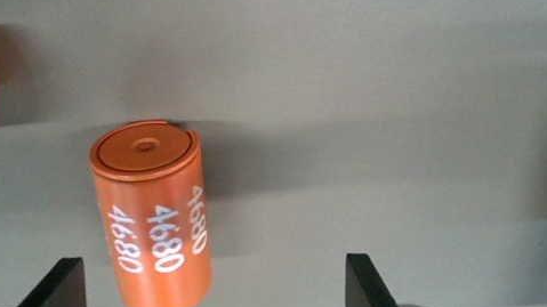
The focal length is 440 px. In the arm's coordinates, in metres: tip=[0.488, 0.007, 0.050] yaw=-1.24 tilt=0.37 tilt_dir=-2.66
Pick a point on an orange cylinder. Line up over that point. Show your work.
Orange cylinder: pixel (152, 220)
Spot straight below the gripper: (217, 171)
Offset right in the picture ~ -0.025 m
Offset up in the picture ~ 0.007 m (as if seen from straight overhead; perspective puts the point's pixel below the landing spot)
Picture right, in the arm's axes = (cos(yaw), sin(yaw)) = (cos(-1.24), sin(-1.24)) = (0.325, -0.946)
Picture up, in the arm's axes = (-sin(yaw), cos(yaw)) = (0.946, 0.325)
Move = offset right * picture right + offset up * picture up = -0.025 * (0.325, -0.946) + 0.007 * (0.946, 0.325) = (-0.002, 0.026) m
Goal = tip + move = (0.488, 0.007) + (-0.002, 0.026) = (0.486, 0.033) m
Distance to move = sqrt((-0.002)**2 + 0.026**2) = 0.026 m
Lined up to begin with (within 0.02 m)? 0.026 >= 0.02, so no
